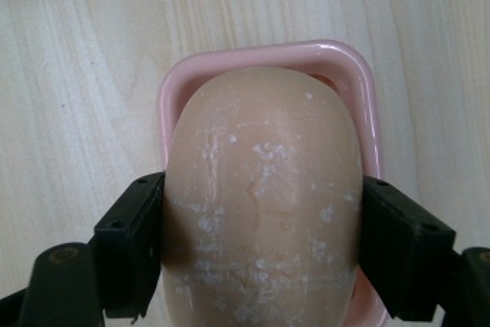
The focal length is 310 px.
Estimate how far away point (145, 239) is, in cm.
7.1
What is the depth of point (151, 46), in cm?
15.1
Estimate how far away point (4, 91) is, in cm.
15.3
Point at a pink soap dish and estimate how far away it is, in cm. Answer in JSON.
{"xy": [325, 59], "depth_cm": 11.8}
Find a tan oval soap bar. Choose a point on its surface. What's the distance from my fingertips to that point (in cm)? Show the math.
Where the fingertips would meet: pixel (251, 188), depth ≈ 11.2 cm
Tan oval soap bar: pixel (263, 182), depth ≈ 6.8 cm
Forward = object depth - fingertip depth = 6.8 - 11.2 = -4.4 cm
Right of the fingertips ≈ -0.1 cm
Down from the fingertips ≈ -0.4 cm
Total distance = √(forward² + right² + down²) = √((-4.4)² + (-0.1)² + (-0.4)²) = 4.4 cm
